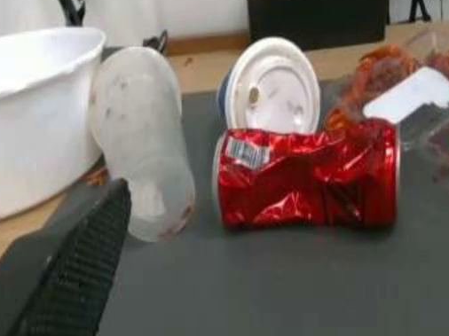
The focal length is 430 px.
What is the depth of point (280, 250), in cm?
31.2
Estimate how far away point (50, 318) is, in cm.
8.1
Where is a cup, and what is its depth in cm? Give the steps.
Pixel: (136, 97)
Edge pixels: (102, 150), (184, 137)
Size in the image = sqrt((184 - 102)^2 + (150 - 137)^2) = 83 px
Actual size ≈ 7.0 cm
Distance = focal length * actual size / size in the image = 430 * 7.0 / 83 = 36.3 cm
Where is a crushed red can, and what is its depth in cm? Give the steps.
Pixel: (331, 178)
Edge pixels: (213, 174), (398, 173)
Size in the image = sqrt((398 - 213)^2 + (174 - 173)^2) = 185 px
Actual size ≈ 13.0 cm
Distance = focal length * actual size / size in the image = 430 * 13.0 / 185 = 30.2 cm
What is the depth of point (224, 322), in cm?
26.4
